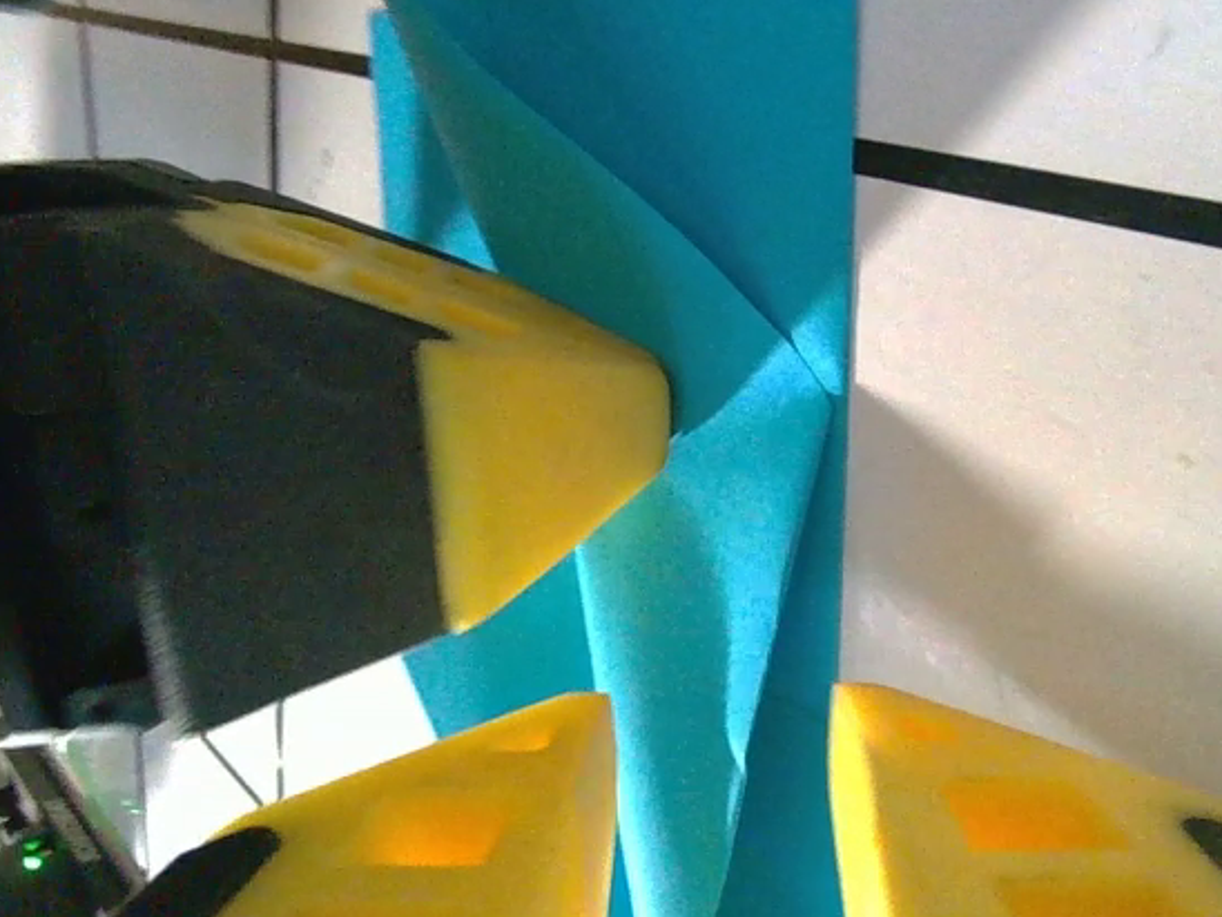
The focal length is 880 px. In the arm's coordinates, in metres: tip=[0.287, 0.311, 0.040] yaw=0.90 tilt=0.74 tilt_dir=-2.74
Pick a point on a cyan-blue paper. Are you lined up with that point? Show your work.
Cyan-blue paper: pixel (618, 128)
Going straight down, the gripper lands at: (845, 654)
Offset right in the picture ≈ -0.033 m
Offset up in the picture ≈ 0.069 m
Picture right, in the arm's axes = (cos(yaw), sin(yaw)) = (cos(0.90), sin(0.90)) = (0.622, 0.783)
Picture up, in the arm's axes = (-sin(yaw), cos(yaw)) = (-0.783, 0.622)
Move = offset right × picture right + offset up × picture up = -0.033 × (0.622, 0.783) + 0.069 × (-0.783, 0.622) = (-0.075, 0.017) m
Target = tip + move = (0.287, 0.311) + (-0.075, 0.017) = (0.212, 0.328) m
Distance to move = √((-0.075)² + 0.017²) = 0.077 m
Lined up (within 0.02 m)? 0.077 ≥ 0.02, so no
